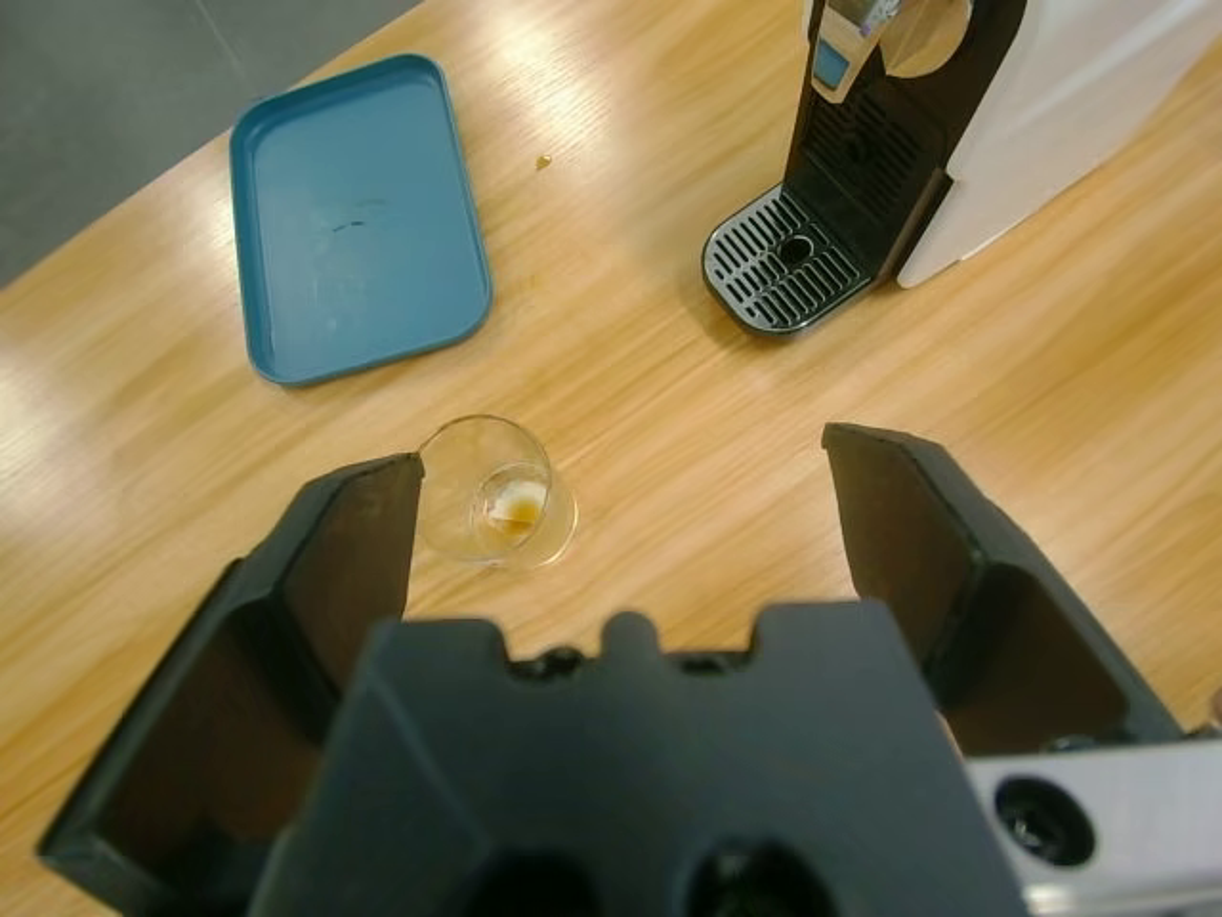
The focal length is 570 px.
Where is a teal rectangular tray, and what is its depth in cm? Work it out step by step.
Position in the image: (354, 216)
Opposite edges: (236, 248), (469, 191)
Size in the image = √((469 - 236)² + (248 - 191)²) = 240 px
Physical size ≈ 17.1 cm
Distance from the camera = focal length × physical size / size in the image = 570 × 17.1 / 240 = 40.6 cm
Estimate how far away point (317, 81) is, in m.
0.417
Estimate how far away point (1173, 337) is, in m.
0.322
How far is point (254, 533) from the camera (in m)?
0.363
